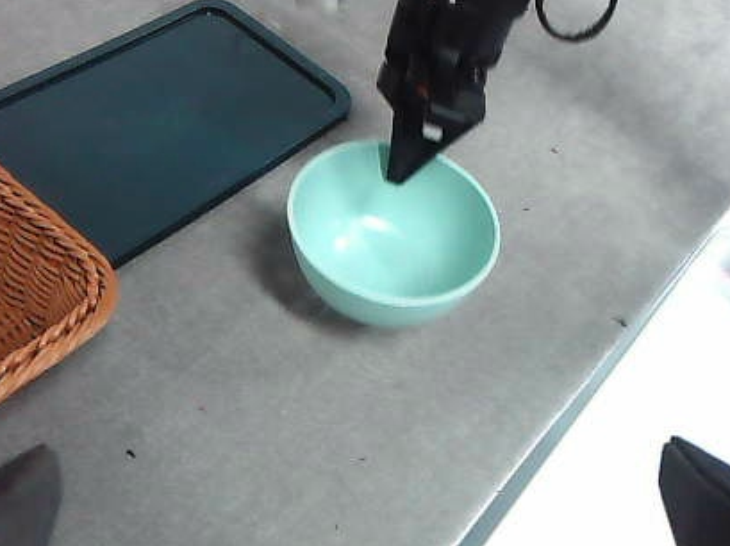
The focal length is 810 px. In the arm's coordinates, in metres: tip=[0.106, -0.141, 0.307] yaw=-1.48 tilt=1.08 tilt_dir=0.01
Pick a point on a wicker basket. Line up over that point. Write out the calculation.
Wicker basket: pixel (29, 288)
Going straight down, the gripper lands: below the picture
Error right in the picture ≈ -0.146 m
Error up in the picture ≈ 0.221 m
Picture right, in the arm's axes = (cos(yaw), sin(yaw)) = (cos(-1.48), sin(-1.48)) = (0.091, -0.996)
Picture up, in the arm's axes = (-sin(yaw), cos(yaw)) = (0.996, 0.091)
Move = error right * picture right + error up * picture up = -0.146 * (0.091, -0.996) + 0.221 * (0.996, 0.091) = (0.207, 0.166) m
Goal = tip + move = (0.106, -0.141) + (0.207, 0.166) = (0.313, 0.025) m
Length of the move = sqrt(0.207^2 + 0.166^2) = 0.265 m
Already lined up (within 0.02 m)? 0.265 >= 0.02, so no
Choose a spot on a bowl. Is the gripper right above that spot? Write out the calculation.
Bowl: pixel (395, 236)
Going straight down, the gripper lands: below the picture
Error right in the picture ≈ 0.058 m
Error up in the picture ≈ 0.296 m
Picture right, in the arm's axes = (cos(yaw), sin(yaw)) = (cos(-1.48), sin(-1.48)) = (0.091, -0.996)
Picture up, in the arm's axes = (-sin(yaw), cos(yaw)) = (0.996, 0.091)
Move = error right * picture right + error up * picture up = 0.058 * (0.091, -0.996) + 0.296 * (0.996, 0.091) = (0.300, -0.031) m
Goal = tip + move = (0.106, -0.141) + (0.300, -0.031) = (0.406, -0.172) m
Length of the move = sqrt(0.300^2 + (-0.031)^2) = 0.302 m
Lined up (within 0.02 m)? 0.302 >= 0.02, so no
